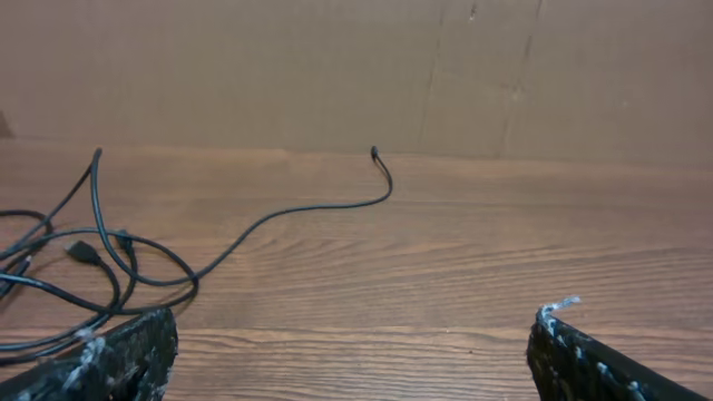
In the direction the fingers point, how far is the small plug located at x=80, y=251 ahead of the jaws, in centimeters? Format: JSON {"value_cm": 22.2}
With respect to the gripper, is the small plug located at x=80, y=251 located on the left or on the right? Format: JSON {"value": "left"}
